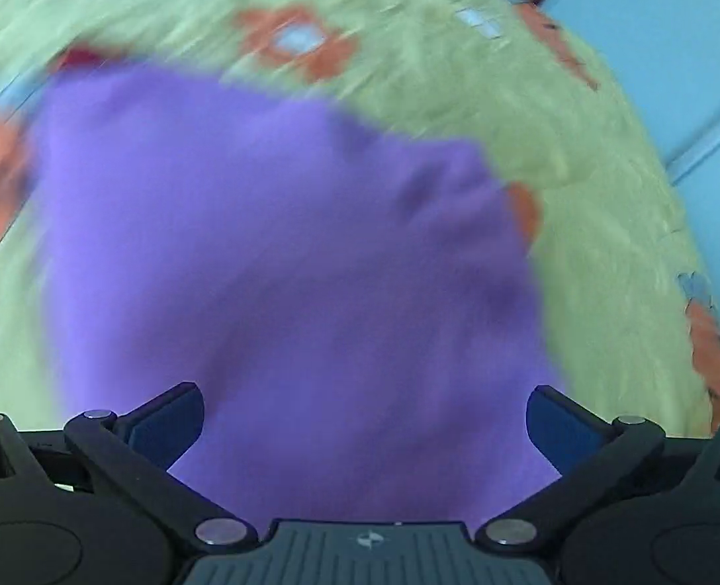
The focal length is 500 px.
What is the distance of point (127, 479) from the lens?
72 mm

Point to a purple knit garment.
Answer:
(276, 240)

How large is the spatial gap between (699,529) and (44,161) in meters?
0.252

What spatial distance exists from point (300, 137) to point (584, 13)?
47.87 inches

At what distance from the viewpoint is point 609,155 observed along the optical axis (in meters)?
0.454

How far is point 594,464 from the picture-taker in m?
0.075

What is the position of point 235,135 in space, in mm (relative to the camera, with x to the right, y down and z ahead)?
(-65, -81, 243)

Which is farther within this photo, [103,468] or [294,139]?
[294,139]

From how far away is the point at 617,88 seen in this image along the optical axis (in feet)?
1.963

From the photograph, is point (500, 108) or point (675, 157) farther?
point (675, 157)

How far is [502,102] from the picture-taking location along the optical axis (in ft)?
1.311

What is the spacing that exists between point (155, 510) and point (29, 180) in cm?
18.7

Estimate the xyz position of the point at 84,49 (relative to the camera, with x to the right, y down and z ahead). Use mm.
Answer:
(-159, -137, 227)

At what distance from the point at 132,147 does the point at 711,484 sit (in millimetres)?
245

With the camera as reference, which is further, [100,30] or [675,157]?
[675,157]

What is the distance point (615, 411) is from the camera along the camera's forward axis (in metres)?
0.275

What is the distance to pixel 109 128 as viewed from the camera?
210mm

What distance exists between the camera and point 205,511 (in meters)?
0.067
